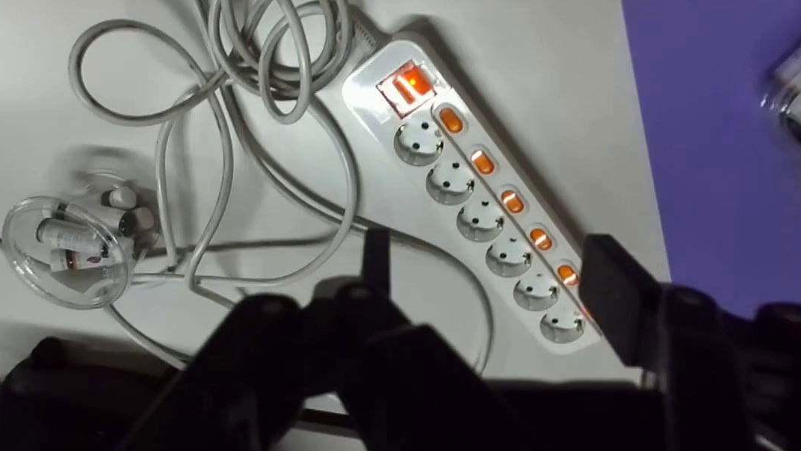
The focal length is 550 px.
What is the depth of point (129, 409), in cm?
58.2
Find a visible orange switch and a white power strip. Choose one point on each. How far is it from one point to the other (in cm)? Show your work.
Visible orange switch: at (511, 200), depth ≈ 44.3 cm
White power strip: at (405, 97), depth ≈ 41.8 cm
Difference in the image plane ≈ 11.7 cm
Depth difference = 44.3 - 41.8 = 2.5 cm
Distance = √(difference in the image plane² + depth difference²) = √(11.7² + 2.5²) = 12.0 cm
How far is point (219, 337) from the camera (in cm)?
10.5
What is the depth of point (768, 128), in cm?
41.9
